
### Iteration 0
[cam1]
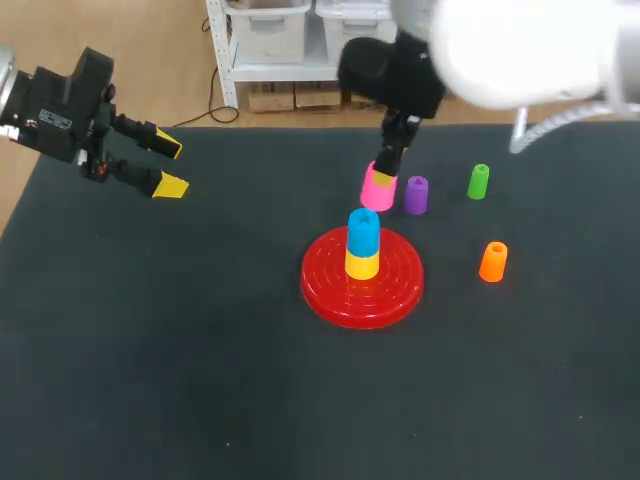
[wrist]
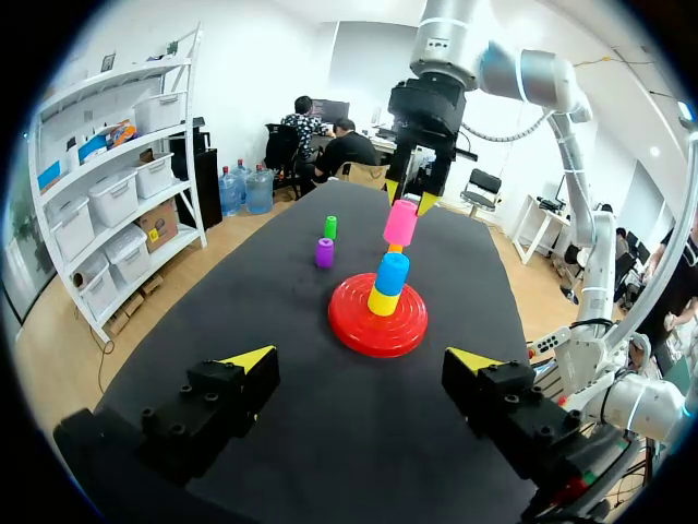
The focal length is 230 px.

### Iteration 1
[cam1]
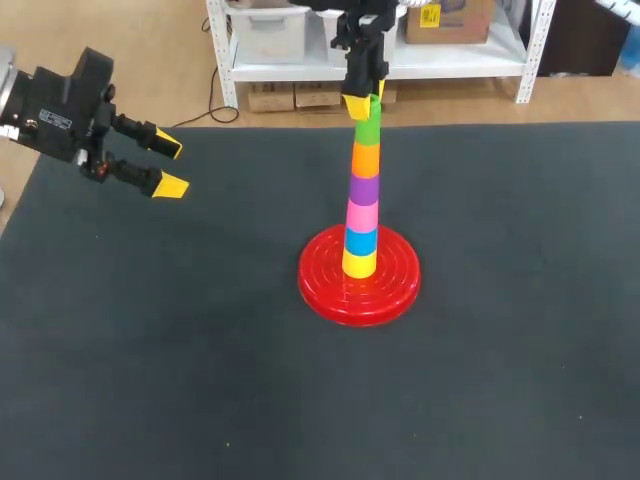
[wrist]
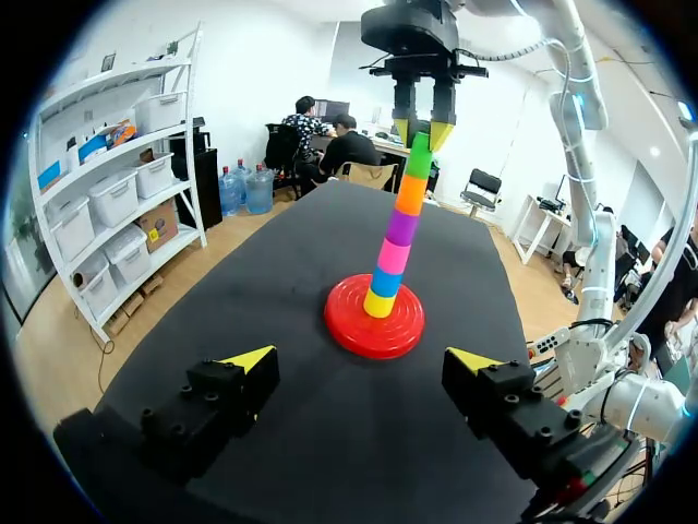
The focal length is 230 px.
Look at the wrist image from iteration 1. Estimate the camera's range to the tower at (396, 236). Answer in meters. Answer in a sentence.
It's about 0.29 m away.
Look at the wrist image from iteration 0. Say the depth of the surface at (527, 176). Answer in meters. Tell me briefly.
Estimated at 2.16 m.
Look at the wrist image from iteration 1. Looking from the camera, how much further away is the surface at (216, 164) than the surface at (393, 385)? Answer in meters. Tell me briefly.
Roughly 1.18 m farther from the camera.
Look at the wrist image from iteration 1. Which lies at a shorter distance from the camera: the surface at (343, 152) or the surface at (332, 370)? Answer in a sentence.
It looks like the surface at (332, 370) is nearer.
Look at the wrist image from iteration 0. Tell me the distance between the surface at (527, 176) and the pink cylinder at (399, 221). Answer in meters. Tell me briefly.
About 2.97 m.
